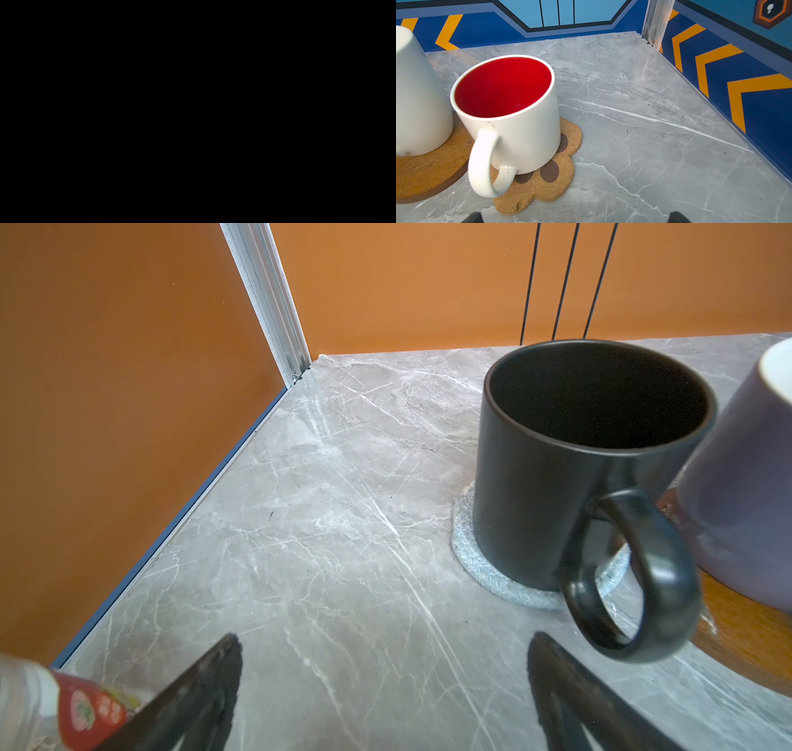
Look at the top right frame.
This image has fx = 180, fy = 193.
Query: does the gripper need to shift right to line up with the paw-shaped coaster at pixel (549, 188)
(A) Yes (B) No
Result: (B) No
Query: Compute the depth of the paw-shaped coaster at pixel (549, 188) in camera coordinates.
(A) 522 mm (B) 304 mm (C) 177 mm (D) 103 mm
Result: (C) 177 mm
